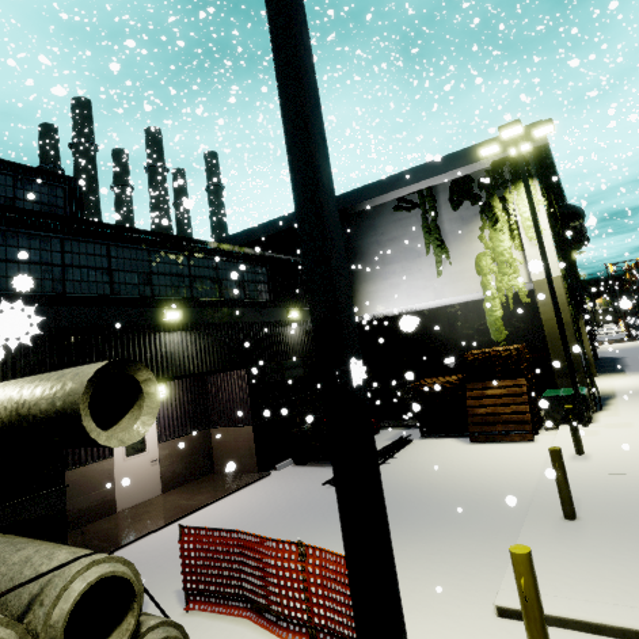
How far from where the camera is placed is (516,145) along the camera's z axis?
14.5 meters

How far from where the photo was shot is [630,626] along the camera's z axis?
508 centimetres

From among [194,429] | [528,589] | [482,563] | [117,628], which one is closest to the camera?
[528,589]

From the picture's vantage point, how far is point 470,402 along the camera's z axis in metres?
15.0

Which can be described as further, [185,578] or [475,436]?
[475,436]

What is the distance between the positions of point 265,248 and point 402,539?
1792 centimetres

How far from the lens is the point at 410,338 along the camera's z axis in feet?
77.3

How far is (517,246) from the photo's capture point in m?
16.8

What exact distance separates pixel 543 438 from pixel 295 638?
35.0 feet

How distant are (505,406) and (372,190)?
1038cm

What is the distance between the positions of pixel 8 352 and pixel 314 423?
9162 mm

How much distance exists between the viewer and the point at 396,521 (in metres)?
9.32

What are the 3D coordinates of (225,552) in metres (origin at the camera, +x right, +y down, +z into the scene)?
(-1.38, 3.42, 6.84)

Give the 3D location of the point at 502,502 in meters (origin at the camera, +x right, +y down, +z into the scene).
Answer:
(3.82, 3.74, 9.40)

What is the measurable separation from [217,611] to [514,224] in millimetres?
15741

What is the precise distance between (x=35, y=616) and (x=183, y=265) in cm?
1046

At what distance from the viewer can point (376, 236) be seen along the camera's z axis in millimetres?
20131

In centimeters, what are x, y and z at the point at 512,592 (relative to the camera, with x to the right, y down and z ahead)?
(252, 350, 601)

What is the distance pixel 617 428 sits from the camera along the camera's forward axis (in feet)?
43.0

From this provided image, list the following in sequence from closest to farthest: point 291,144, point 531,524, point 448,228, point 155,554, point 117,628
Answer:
point 291,144
point 117,628
point 531,524
point 155,554
point 448,228

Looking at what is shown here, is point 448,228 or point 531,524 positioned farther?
point 448,228

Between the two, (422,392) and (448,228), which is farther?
(448,228)

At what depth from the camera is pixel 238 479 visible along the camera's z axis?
1440 centimetres
